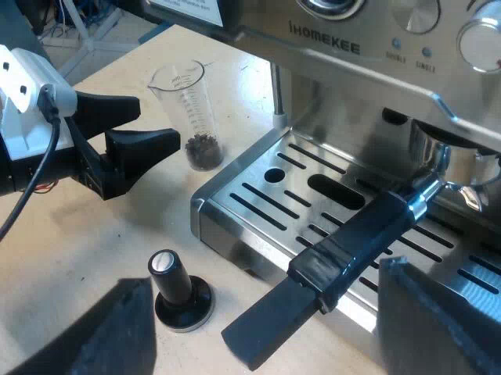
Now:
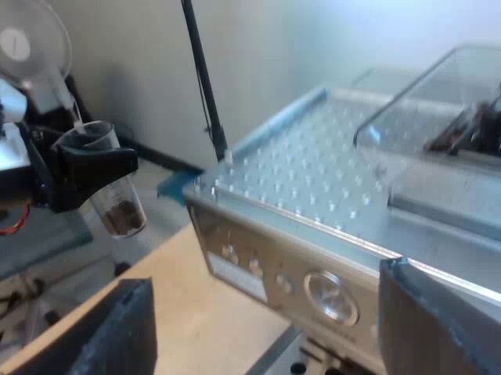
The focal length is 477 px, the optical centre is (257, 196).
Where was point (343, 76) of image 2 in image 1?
out of view
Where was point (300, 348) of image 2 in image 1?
[279, 153]
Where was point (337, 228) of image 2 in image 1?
out of view
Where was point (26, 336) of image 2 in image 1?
out of view
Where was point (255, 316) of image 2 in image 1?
[228, 131]
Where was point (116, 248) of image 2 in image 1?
hidden
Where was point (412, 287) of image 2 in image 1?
on the gripper
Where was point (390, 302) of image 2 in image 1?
on the gripper
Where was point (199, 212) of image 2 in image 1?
out of view
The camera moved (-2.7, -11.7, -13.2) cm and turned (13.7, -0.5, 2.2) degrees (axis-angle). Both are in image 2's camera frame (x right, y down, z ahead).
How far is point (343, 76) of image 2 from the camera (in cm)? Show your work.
Same point in image 1: out of view, so can't triangulate
Depth ≈ 137.2 cm
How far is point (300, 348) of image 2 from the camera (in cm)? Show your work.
Same point in image 1: (279, 153)
Lens distortion: small
With the camera's turn undone = (279, 153) rotated by (-13.7, 0.5, -2.2) degrees = (284, 267)
Shift in y = 267 − 348 = -81 px
Pixels from centre = 267 − 196 = 71 px
Depth = (focal length × move down − pixels from centre × move ahead) / shift = (477 × (-11.7) − 71 × (-13.2)) / (-81) = (-5580.9 − (-937.2)) / (-81) = -4643.7 / (-81) = 57.3 cm
